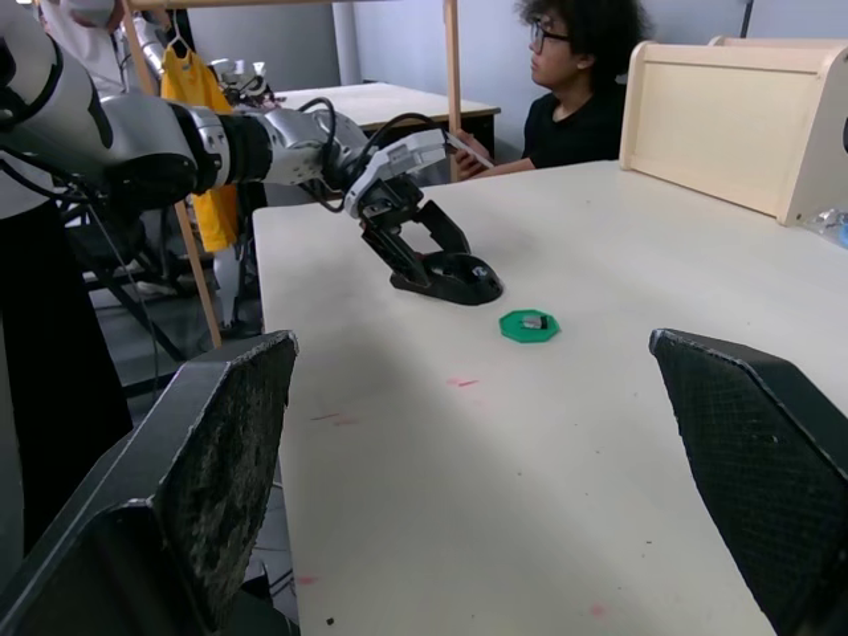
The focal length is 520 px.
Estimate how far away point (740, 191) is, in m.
0.632
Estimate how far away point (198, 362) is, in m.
0.076
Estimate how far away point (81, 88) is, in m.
0.322
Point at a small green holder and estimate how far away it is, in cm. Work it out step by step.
Pixel: (513, 330)
Endpoints: (500, 326), (558, 326)
Apparent span = 558 - 500 = 58 px
True span ≈ 4.7 cm
Depth = focal length × true span / apparent span = 520 × 4.7 / 58 = 42.1 cm
